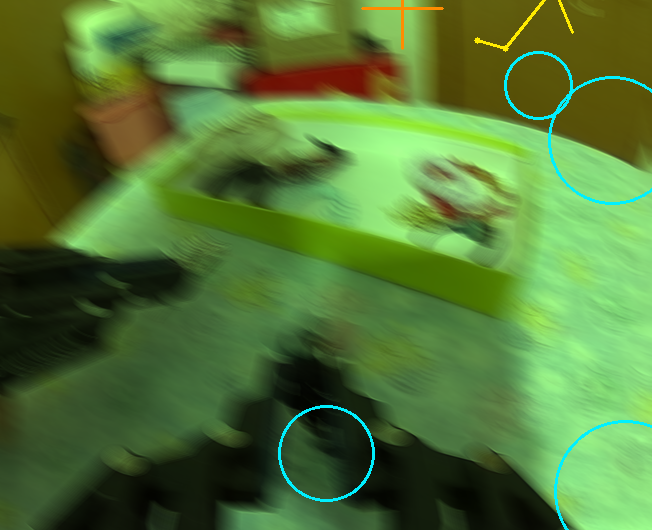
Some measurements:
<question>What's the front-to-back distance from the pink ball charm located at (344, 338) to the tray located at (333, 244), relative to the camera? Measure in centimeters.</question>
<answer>5 centimetres.</answer>
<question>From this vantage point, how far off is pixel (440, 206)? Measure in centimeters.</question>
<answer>21 centimetres.</answer>
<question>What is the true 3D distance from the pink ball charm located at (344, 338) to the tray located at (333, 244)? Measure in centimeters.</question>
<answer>6 centimetres.</answer>
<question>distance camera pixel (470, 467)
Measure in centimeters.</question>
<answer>6 centimetres.</answer>
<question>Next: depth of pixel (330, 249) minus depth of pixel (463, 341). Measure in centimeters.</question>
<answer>4 centimetres.</answer>
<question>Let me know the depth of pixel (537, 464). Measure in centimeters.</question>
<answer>10 centimetres.</answer>
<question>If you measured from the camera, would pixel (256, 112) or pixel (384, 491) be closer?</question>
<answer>Pixel (384, 491).</answer>
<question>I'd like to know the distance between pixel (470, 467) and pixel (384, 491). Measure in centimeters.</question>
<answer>2 centimetres.</answer>
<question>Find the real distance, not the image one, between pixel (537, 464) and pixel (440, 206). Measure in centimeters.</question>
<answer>17 centimetres.</answer>
